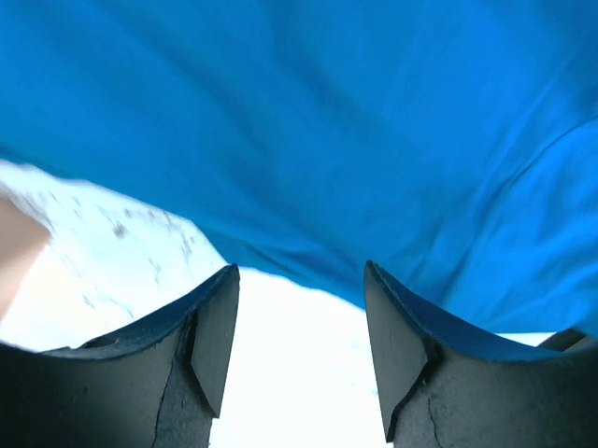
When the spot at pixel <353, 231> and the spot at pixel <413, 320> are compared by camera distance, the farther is the spot at pixel <353, 231>.
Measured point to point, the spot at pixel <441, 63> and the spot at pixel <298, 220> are 11.4 cm apart.
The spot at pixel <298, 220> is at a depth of 22.3 cm.
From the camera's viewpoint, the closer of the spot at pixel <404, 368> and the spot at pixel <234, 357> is the spot at pixel <404, 368>.
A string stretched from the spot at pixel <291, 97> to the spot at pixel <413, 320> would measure 14.3 cm.
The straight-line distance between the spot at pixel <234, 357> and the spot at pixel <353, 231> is 14.4 cm.
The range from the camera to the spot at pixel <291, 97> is 19.3 cm.
